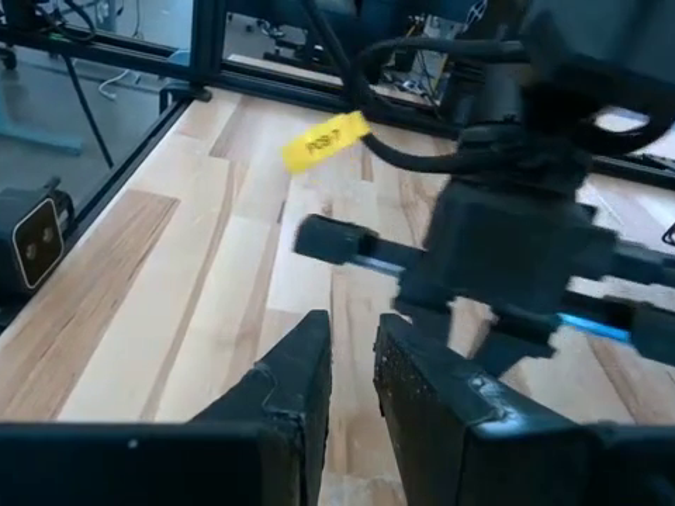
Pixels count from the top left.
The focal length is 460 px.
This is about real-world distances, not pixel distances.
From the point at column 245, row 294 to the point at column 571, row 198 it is 20.9 centimeters.
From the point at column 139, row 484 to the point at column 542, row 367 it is 33.3 centimeters.
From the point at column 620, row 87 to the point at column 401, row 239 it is 27.5 centimeters.
